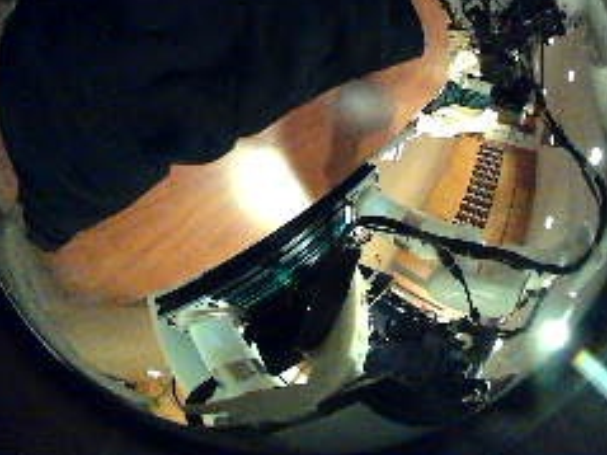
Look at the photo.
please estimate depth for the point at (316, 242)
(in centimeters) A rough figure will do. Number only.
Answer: 48
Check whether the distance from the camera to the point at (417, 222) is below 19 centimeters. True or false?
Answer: False.
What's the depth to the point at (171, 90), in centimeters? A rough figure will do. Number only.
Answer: 8
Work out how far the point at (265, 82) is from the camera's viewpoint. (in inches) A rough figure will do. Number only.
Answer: 4
